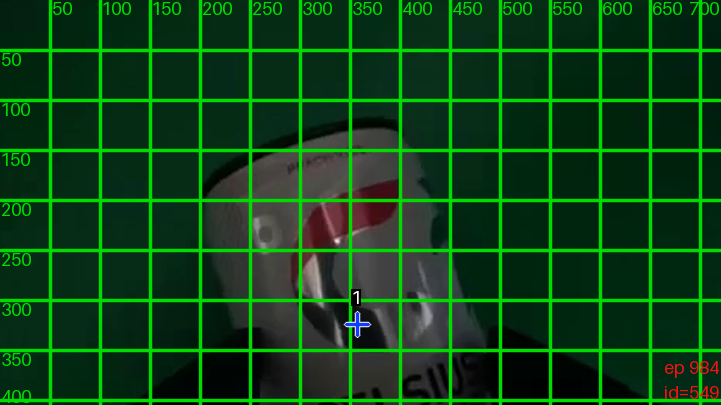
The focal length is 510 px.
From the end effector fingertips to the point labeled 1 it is 14 millimeters.
